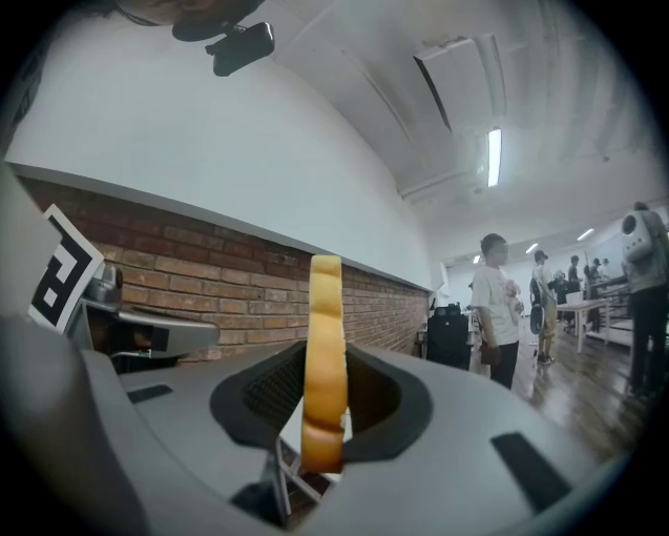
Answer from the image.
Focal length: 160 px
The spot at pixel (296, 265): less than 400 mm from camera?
No.
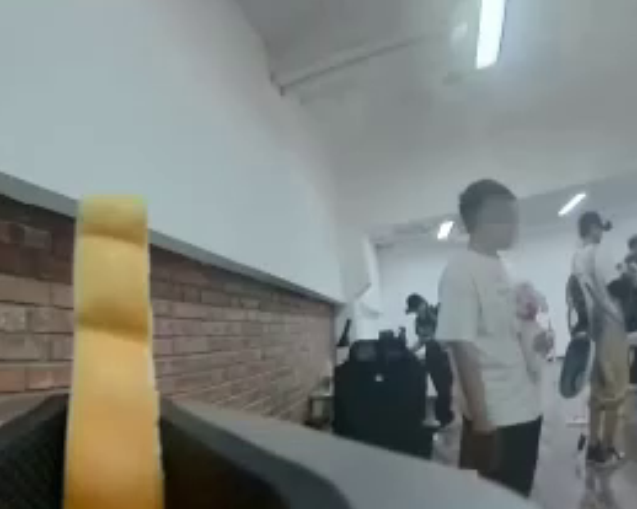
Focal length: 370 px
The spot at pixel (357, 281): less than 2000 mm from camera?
No.
